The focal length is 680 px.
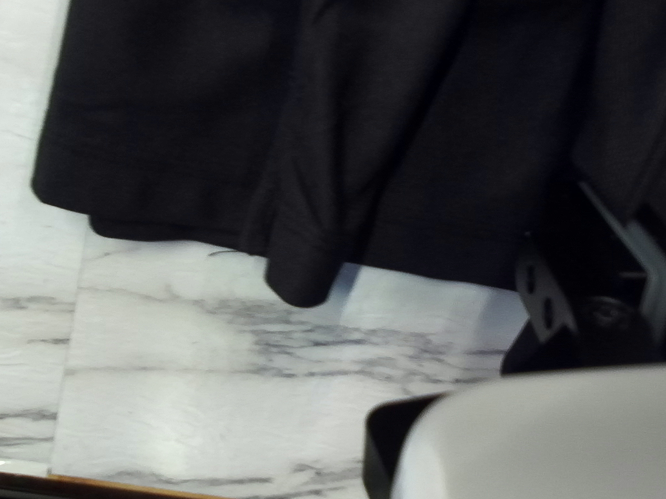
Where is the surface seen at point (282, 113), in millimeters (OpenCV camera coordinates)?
(-16, -42, 208)

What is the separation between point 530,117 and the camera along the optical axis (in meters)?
0.221

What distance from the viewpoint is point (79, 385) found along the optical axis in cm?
26.3

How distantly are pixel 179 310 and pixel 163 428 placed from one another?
5.8 centimetres

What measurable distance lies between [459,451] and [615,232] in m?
0.077

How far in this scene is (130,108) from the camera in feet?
0.638

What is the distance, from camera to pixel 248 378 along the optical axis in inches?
10.65

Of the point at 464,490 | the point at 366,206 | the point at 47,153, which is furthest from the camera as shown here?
the point at 366,206

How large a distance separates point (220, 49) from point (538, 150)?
4.25 inches

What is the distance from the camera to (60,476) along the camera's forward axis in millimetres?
286

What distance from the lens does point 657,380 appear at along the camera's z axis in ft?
0.264

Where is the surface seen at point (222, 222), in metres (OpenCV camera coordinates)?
(-0.036, -0.009, 0.222)

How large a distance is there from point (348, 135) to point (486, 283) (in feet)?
0.277

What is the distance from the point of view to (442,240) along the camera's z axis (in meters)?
0.239

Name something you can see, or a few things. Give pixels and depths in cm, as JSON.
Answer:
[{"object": "stitched hem", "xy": [447, 253], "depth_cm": 24.2}]

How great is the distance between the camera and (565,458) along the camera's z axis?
7.2cm

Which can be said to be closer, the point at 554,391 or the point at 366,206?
the point at 554,391

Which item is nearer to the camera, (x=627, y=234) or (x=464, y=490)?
(x=464, y=490)
